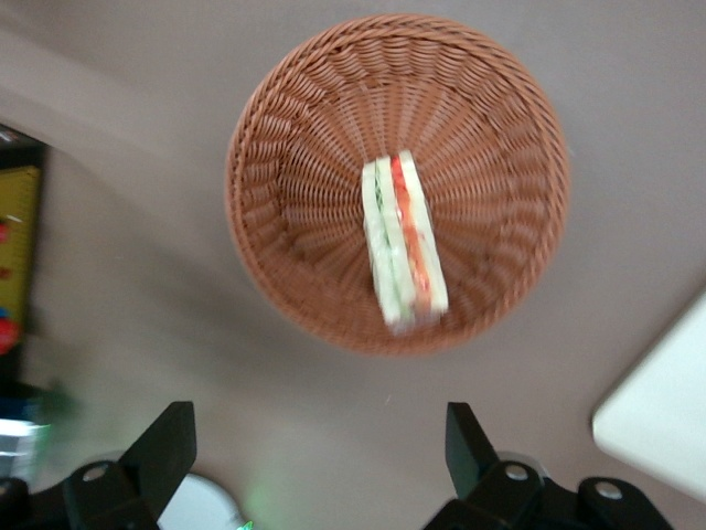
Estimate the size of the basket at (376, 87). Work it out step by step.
Real size ≈ 28.8 cm
Edge pixels: (276, 305), (518, 63)
Apparent size = √((518 − 276)² + (305 − 63)²) = 342 px
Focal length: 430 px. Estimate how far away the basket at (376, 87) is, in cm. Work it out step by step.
Depth = focal length × real size / apparent size = 430 × 28.8 / 342 = 36.2 cm
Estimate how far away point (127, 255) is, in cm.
47.7
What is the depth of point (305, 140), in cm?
40.2
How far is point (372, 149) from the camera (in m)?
0.396
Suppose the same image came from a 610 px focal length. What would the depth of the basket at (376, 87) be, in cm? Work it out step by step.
Depth = focal length × real size / apparent size = 610 × 28.8 / 342 = 51.4 cm
